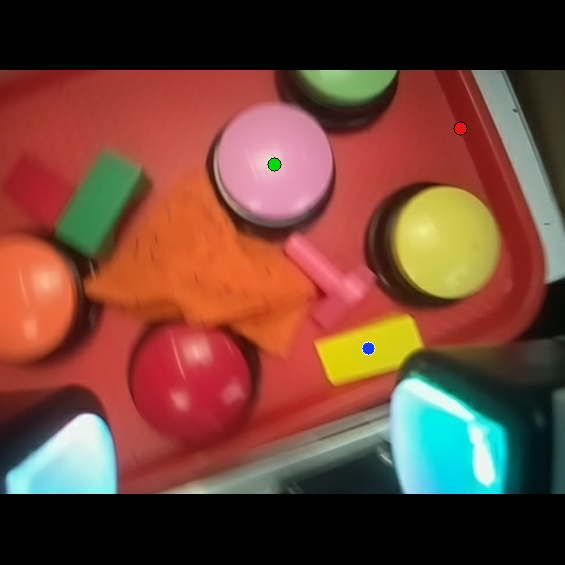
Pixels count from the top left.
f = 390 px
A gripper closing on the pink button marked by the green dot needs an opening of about 7.3 centimetres.
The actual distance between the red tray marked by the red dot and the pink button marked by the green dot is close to 15.2 centimetres.
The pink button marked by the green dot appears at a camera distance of 23.0 centimetres.
